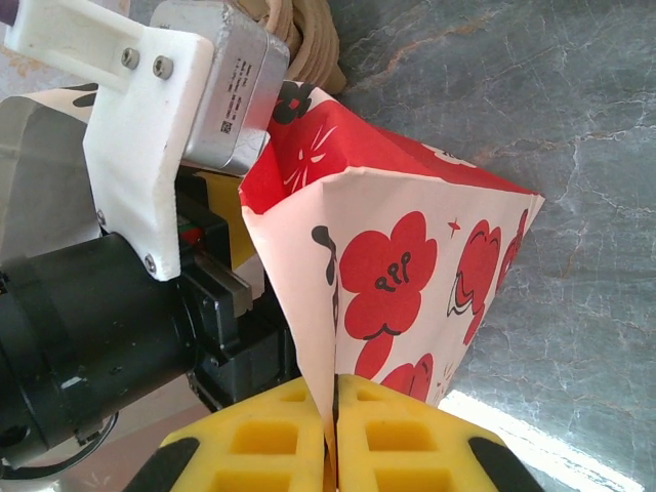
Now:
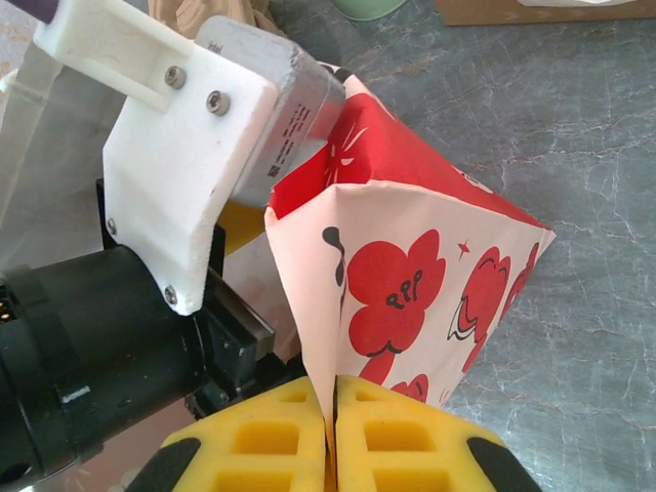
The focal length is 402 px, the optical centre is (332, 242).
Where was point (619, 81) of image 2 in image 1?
out of view
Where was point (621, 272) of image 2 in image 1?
out of view
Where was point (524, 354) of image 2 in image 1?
[591, 353]
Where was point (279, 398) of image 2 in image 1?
on the gripper
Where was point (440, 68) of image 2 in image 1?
[501, 26]
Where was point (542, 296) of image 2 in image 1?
[616, 292]
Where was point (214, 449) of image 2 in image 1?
on the gripper
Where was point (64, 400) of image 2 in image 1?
moved
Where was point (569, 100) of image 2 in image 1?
out of view
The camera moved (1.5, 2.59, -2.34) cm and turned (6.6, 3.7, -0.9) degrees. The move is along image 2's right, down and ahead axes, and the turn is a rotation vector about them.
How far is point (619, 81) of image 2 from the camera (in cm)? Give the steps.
In image 1: out of view, so can't triangulate
Depth by eye ≈ 26.6 cm
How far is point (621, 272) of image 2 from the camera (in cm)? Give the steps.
In image 1: out of view, so can't triangulate
Depth by eye ≈ 25.8 cm
